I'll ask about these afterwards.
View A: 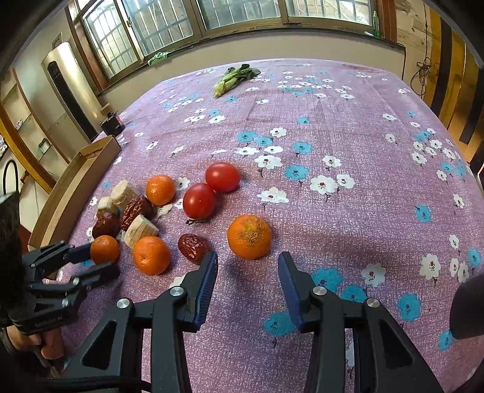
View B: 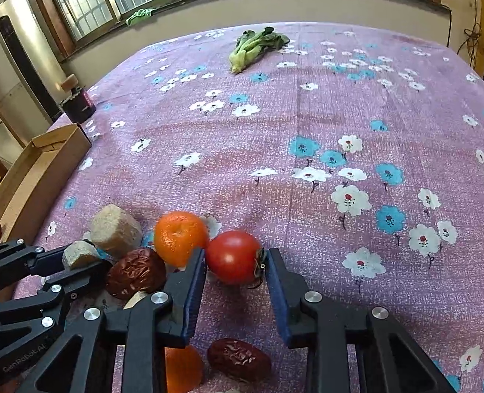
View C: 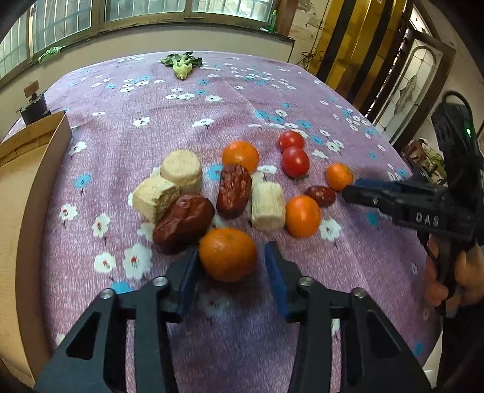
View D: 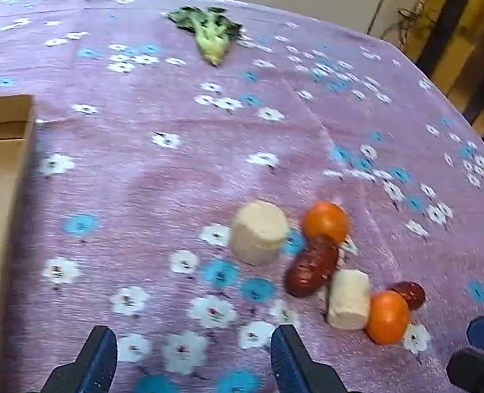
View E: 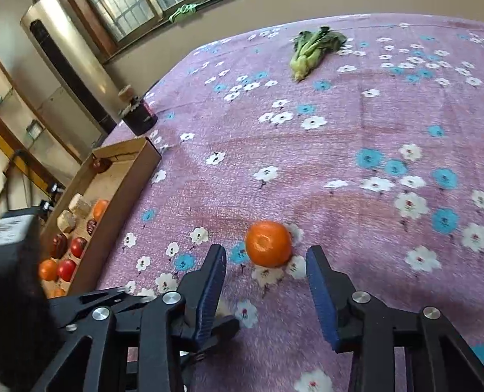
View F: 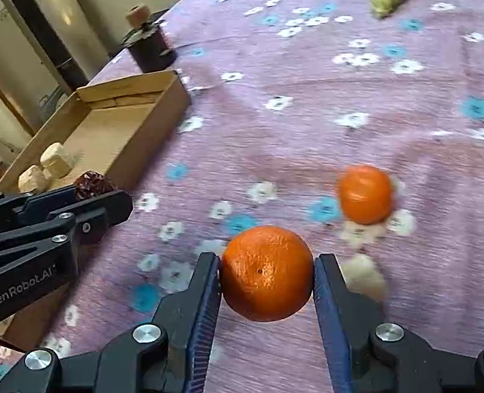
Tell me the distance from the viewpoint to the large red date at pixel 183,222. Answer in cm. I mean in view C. Around 11.4 centimetres.
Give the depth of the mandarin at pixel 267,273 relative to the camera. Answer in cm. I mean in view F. Around 11.3 centimetres.
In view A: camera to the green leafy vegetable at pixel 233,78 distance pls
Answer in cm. Around 34.1 centimetres.
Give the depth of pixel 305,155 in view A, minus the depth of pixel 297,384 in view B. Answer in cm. 10.4 centimetres.
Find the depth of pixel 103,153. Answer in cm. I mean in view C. Around 16.1 centimetres.
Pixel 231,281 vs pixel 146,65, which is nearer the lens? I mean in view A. Pixel 231,281.
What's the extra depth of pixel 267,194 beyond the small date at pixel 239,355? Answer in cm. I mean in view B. Around 6.6 centimetres.
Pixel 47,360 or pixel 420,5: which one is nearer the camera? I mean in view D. Pixel 47,360.
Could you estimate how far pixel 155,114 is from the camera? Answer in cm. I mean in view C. Around 21.3 centimetres.
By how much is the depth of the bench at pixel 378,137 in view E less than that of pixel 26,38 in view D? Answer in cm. 17.3 centimetres.
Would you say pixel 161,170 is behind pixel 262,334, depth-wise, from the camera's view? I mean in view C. Yes.
